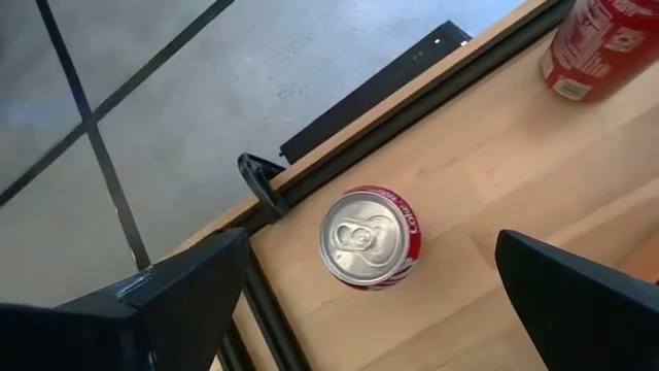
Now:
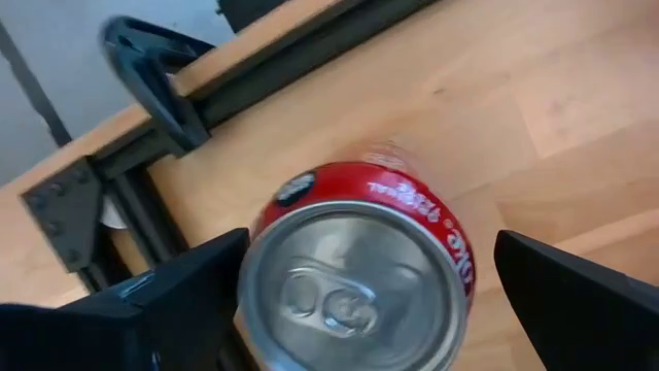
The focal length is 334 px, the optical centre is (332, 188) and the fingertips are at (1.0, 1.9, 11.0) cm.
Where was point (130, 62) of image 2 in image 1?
[251, 172]
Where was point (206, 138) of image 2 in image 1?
[288, 210]
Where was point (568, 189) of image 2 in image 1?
[510, 219]
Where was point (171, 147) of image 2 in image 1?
[269, 219]
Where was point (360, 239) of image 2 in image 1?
[366, 208]
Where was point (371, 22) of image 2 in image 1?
[373, 141]
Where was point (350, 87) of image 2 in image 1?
[367, 177]
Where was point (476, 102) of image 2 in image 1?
[442, 175]
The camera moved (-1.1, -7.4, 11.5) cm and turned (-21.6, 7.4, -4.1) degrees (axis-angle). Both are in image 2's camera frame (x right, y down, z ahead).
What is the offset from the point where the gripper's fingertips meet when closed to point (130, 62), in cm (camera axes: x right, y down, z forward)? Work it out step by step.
In image 1: (251, 172)
Lens distortion: small
Corrected for the turn = (251, 172) rotated by (21.6, -7.4, 4.1) degrees = (199, 24)
Parallax in x = 199 - 130 = 69 px
Pixels from centre = 199 - 332 = -133 px
Depth = (focal length × move right - pixels from centre × move ahead) / parallax = (334 × (-1.1) - (-133) × 11.5) / 69 = (-367.4 - (-1529.5)) / 69 = 1162.1 / 69 = 16.8 cm
Right of the camera ≈ -10.3 cm
Down from the camera ≈ -6.4 cm
From the fingertips = (right, down, depth) - fingertips = (-10.3, -6.4, 16.8) - (1.0, 1.9, 11.0) = (-11.3, -8.3, 5.8) cm
Between the fingers? no
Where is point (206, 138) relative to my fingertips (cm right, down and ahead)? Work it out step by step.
In image 1: (288, 210)
Lens distortion: small
Corrected for the turn = (288, 210) rotated by (21.6, -7.4, 4.1) degrees = (242, 74)
Parallax in y = 74 - 138 = -64 px
Pixels from centre = 74 - 188 = -114 px
Depth = (focal length × move down - pixels from centre × move ahead) / parallax = (334 × (-7.4) - (-114) × 11.5) / (-64) = (-2471.6 - (-1311)) / (-64) = -1160.6 / (-64) = 18.1 cm
Right of the camera = (x - centre x) × depth / focal length = (206 - 332) × 18.1 / 334 = -6.8 cm
Down from the camera = (y - centre y) × depth / focal length = (138 - 188) × 18.1 / 334 = -2.7 cm
From the fingertips = (right, down, depth) - fingertips = (-6.8, -2.7, 18.1) - (1.0, 1.9, 11.0) = (-7.8, -4.6, 7.1) cm
Between the fingers? no
